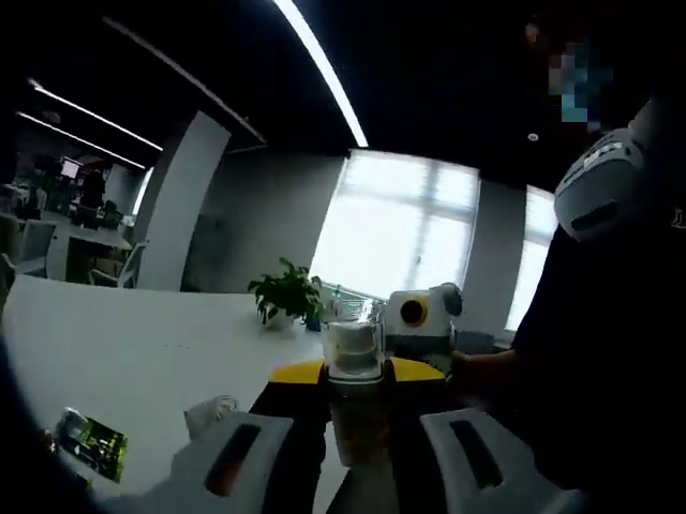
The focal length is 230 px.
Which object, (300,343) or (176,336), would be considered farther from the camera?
(300,343)

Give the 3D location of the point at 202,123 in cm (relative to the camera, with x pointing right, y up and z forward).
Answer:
(-195.0, 178.9, 218.3)

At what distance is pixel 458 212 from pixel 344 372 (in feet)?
8.862

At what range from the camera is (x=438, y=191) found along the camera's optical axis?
2.492 m

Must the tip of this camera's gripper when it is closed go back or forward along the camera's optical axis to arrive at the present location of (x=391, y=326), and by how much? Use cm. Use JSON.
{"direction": "forward", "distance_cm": 9.4}

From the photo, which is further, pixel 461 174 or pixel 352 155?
pixel 352 155

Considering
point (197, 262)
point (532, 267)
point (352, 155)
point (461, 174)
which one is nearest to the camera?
point (532, 267)

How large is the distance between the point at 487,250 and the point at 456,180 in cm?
92.4

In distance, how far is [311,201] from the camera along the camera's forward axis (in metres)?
2.936

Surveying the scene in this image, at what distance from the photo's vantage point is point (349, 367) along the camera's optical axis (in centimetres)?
9.7

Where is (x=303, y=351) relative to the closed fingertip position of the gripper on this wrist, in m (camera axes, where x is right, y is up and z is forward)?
(-0.188, -0.364, 0.795)

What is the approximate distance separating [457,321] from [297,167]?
2940 millimetres

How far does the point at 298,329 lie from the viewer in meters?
1.214

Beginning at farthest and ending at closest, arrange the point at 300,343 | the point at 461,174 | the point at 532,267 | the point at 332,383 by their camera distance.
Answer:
the point at 461,174 > the point at 532,267 > the point at 300,343 > the point at 332,383

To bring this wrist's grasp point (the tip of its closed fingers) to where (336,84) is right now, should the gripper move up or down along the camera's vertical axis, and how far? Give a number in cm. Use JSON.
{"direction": "up", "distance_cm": 151.5}

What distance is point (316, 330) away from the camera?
128.0cm

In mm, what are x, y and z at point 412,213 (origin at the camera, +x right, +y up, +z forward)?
(759, 511, 2562)

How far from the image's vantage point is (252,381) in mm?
554

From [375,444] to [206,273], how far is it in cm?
396.6

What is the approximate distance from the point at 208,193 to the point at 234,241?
137.1 cm

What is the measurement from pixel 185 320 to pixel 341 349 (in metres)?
0.975

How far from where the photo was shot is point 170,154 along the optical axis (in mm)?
2050

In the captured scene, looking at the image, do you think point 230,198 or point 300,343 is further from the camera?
point 230,198

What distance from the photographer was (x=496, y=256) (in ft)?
7.130

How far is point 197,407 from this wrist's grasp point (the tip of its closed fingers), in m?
0.224

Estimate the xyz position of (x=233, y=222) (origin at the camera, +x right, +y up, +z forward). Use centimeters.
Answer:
(-182.6, 55.7, 327.2)

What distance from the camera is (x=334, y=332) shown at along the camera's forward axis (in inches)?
3.89
